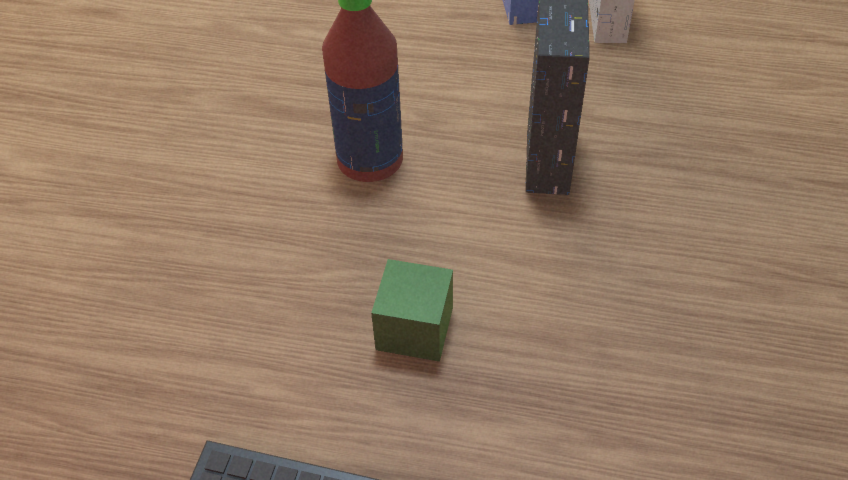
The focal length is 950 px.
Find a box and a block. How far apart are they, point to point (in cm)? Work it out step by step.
Box: at (556, 94), depth ≈ 84.9 cm
Block: at (413, 309), depth ≈ 79.8 cm
Offset in the image plane ≈ 22.7 cm
Depth offset = 84.9 - 79.8 = 5.1 cm
Distance = sqrt(offset in the image plane^2 + depth offset^2) = sqrt(22.7^2 + 5.1^2) = 23.3 cm
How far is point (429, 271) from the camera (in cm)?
82.3
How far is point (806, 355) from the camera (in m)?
0.83
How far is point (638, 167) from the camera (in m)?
0.97
